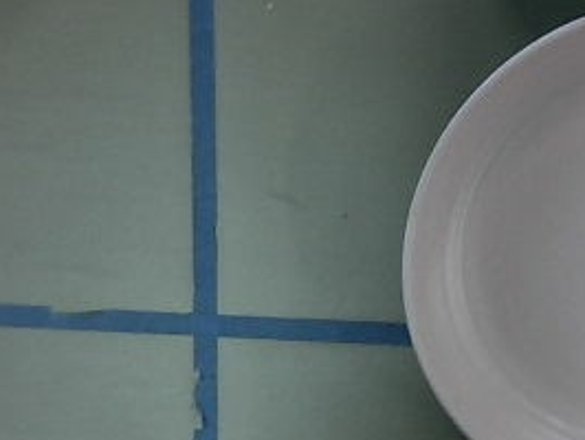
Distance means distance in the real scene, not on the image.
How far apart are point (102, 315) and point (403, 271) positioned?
0.13 metres

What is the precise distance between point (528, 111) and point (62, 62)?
18.5cm

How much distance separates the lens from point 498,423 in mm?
401

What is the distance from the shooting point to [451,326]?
397 millimetres

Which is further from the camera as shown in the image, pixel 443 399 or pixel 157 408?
pixel 157 408

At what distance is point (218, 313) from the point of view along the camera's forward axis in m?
0.43

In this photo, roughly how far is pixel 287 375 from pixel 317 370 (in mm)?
13

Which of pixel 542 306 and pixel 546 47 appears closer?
pixel 546 47

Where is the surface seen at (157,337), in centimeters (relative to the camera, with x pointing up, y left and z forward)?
(-5.0, 5.6, 43.6)

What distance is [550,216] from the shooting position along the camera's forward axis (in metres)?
0.40

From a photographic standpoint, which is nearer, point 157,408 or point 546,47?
point 546,47

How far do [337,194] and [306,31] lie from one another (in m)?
0.07

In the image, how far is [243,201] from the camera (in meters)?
0.42

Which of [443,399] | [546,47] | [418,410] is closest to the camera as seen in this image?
[546,47]

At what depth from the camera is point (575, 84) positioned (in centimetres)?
37.8

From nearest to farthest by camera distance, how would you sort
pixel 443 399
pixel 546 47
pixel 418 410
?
pixel 546 47 < pixel 443 399 < pixel 418 410

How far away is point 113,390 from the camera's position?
0.44 meters

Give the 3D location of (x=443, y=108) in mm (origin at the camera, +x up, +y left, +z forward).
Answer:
(44, -60, 402)

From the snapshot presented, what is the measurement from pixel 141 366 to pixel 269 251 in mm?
75

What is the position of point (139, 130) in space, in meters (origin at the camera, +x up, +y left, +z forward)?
(0.036, 0.061, 0.420)

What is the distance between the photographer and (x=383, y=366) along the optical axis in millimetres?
425

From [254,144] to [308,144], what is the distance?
0.02 meters

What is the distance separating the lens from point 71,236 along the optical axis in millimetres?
432
